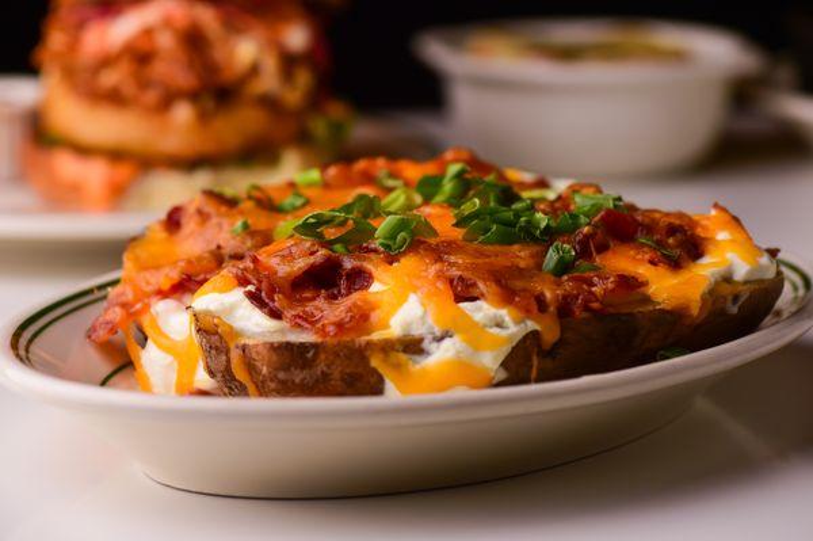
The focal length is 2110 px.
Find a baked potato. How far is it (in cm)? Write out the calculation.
Location: (426, 285)
Endpoints: (111, 296), (778, 269)
Span in the image = √((778 - 111)² + (296 - 269)²) = 668 px
Real span ≈ 13.7 cm
Depth = focal length · real span / span in the image = 2110 · 13.7 / 668 = 43.3 cm
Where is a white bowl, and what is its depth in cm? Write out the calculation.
Location: (590, 101)
Endpoints: (449, 98), (728, 101)
Span in the image = √((728 - 449)² + (101 - 98)²) = 279 px
Real span ≈ 10.8 cm
Depth = focal length · real span / span in the image = 2110 · 10.8 / 279 = 81.7 cm
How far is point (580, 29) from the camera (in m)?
0.96
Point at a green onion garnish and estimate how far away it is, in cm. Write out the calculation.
Location: (403, 231)
Endpoints: (376, 237), (431, 224)
Span in the image = √((431 - 376)² + (237 - 224)²) = 57 px
Real span ≈ 1.2 cm
Depth = focal length · real span / span in the image = 2110 · 1.2 / 57 = 44.4 cm
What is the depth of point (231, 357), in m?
0.42
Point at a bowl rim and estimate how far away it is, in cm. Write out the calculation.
Location: (591, 73)
Endpoints: (415, 49), (764, 57)
Span in the image = √((764 - 415)² + (57 - 49)²) = 349 px
Real span ≈ 13.5 cm
Depth = focal length · real span / span in the image = 2110 · 13.5 / 349 = 81.6 cm
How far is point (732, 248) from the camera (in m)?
0.45
